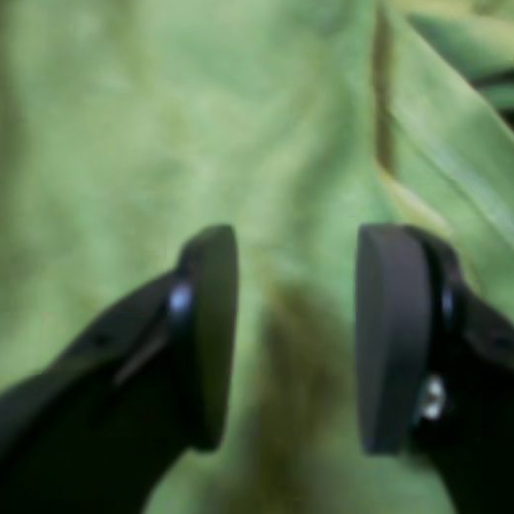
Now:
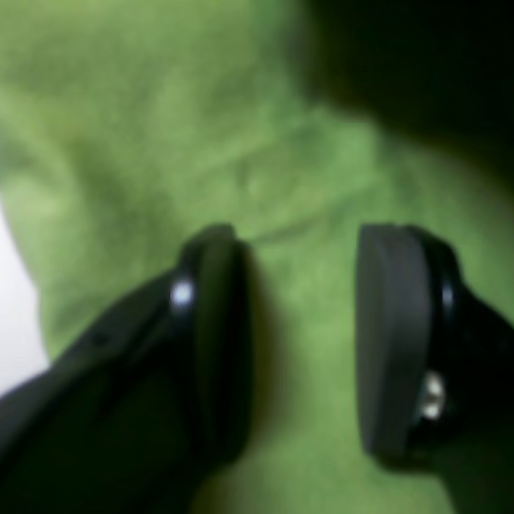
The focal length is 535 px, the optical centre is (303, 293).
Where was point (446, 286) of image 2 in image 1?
on the gripper
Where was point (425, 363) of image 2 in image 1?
on the gripper
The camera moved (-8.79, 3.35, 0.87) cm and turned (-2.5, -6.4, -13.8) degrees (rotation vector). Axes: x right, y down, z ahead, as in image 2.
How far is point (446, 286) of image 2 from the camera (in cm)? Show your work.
In image 1: it moves with the camera, so can't triangulate
Depth by eye ≈ 8.6 cm
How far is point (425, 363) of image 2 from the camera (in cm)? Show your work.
In image 1: it moves with the camera, so can't triangulate
Depth by eye ≈ 8.5 cm
